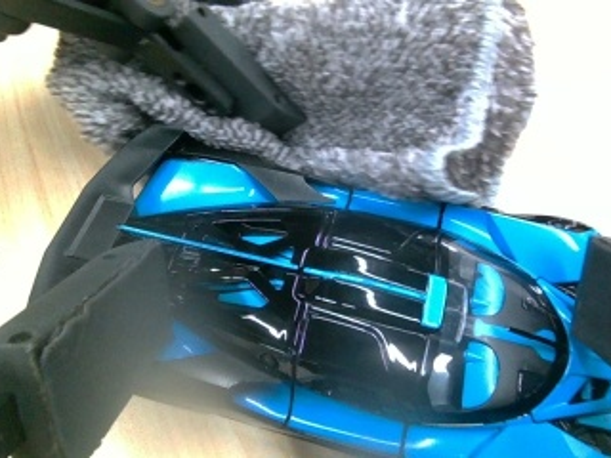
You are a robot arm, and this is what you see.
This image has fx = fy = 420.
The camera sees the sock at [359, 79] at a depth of 0.103 m.
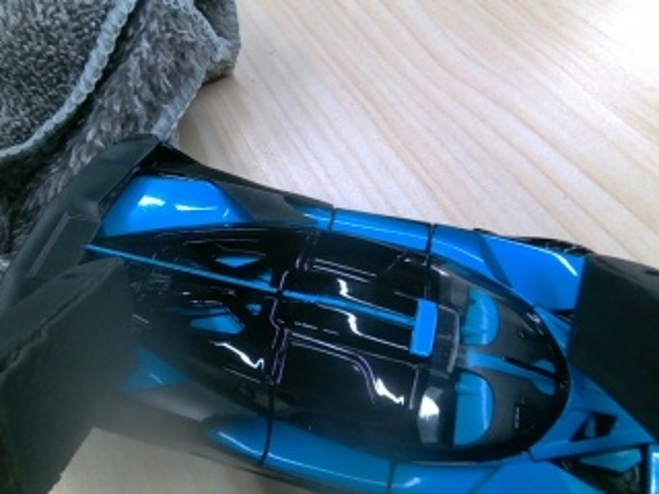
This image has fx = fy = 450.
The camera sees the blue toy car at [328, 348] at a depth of 0.086 m.
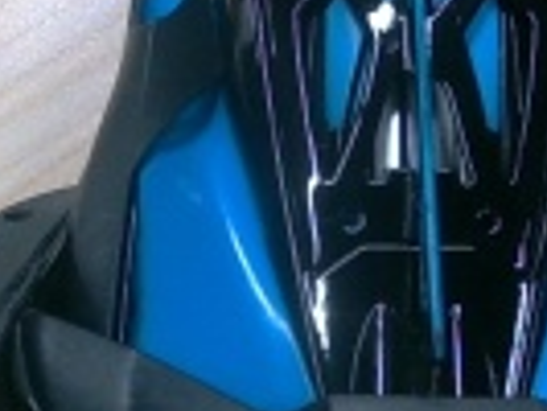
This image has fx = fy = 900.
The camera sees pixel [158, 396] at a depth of 0.065 m.
